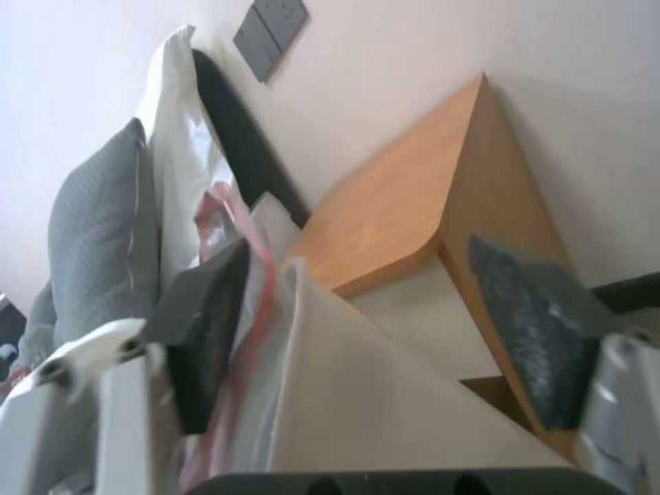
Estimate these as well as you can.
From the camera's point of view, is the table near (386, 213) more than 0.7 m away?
No

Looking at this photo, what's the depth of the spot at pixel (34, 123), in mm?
About 1334 mm

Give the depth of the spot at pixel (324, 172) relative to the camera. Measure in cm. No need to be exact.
About 78 cm

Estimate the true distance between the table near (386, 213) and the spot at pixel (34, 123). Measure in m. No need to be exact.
About 1.59 m

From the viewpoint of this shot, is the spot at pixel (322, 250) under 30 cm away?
No

